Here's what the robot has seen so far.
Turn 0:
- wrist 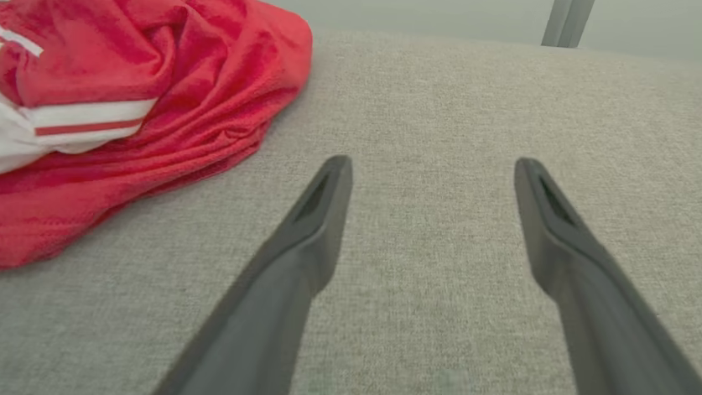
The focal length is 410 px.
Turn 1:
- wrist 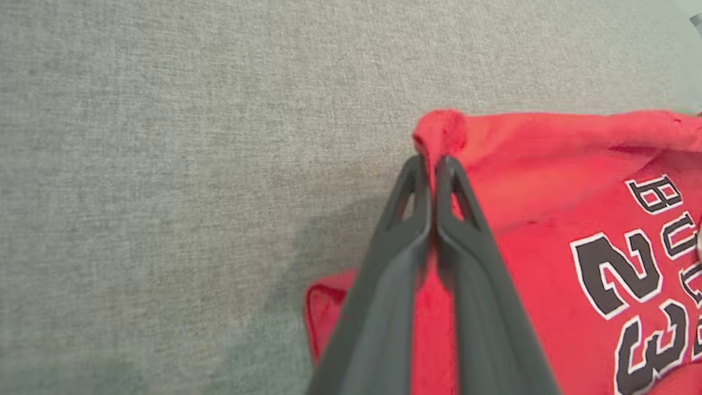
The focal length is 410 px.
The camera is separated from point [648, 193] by 25.8 cm.
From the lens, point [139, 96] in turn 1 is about 15.0 cm away.
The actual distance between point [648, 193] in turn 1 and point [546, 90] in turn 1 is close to 10.4 cm.
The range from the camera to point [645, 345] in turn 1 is 21.2 cm.
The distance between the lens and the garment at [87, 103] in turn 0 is 19.1 cm.
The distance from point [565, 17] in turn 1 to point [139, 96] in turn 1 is 30.8 cm.
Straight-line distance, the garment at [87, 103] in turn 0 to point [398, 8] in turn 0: 57.5 cm.
